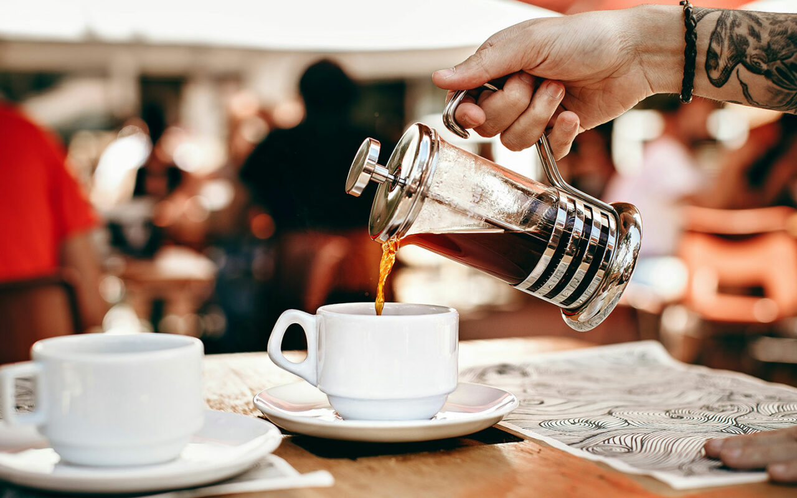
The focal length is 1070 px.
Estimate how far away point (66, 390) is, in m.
0.501
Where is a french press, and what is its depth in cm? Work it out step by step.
Position in the image: (501, 221)
Endpoints: (355, 156), (631, 276)
Span in pixels = sqrt((631 - 355)^2 + (276 - 156)^2) = 301 px
Physical span: about 17.6 cm
Distance from the camera = focal length * physical span / span in pixels = 1070 * 17.6 / 301 = 62.6 cm
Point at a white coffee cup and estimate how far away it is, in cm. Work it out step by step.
Position in the image: (377, 357)
Endpoints: (269, 344), (455, 366)
Span in pixels = sqrt((455 - 269)^2 + (366 - 344)^2) = 187 px
Physical span: about 10.4 cm
Distance from the camera = focal length * physical span / span in pixels = 1070 * 10.4 / 187 = 59.5 cm
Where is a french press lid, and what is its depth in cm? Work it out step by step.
Position in the image: (395, 180)
Endpoints: (372, 236), (419, 122)
Span in pixels = sqrt((419 - 372)^2 + (236 - 122)^2) = 123 px
Physical span: about 6.9 cm
Distance from the camera = focal length * physical span / span in pixels = 1070 * 6.9 / 123 = 60.0 cm
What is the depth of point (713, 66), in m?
0.743
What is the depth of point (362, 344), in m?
0.585
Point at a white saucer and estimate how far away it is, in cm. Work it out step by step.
Position in the image: (329, 424)
Endpoints: (254, 403), (508, 413)
Span in pixels = sqrt((508 - 254)^2 + (413 - 403)^2) = 254 px
Physical span: about 14.4 cm
Distance from the camera = focal length * physical span / span in pixels = 1070 * 14.4 / 254 = 60.7 cm
